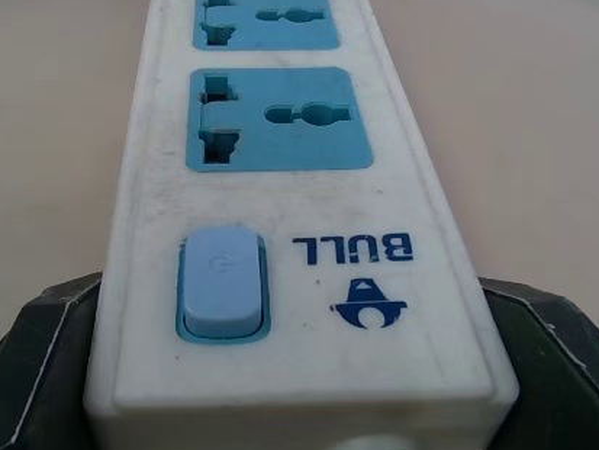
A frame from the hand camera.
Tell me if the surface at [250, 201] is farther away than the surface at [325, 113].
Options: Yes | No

No

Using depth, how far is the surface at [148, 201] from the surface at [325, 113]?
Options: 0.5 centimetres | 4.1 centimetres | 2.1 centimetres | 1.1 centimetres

4.1 centimetres

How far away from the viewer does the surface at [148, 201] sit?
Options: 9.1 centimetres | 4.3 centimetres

9.1 centimetres

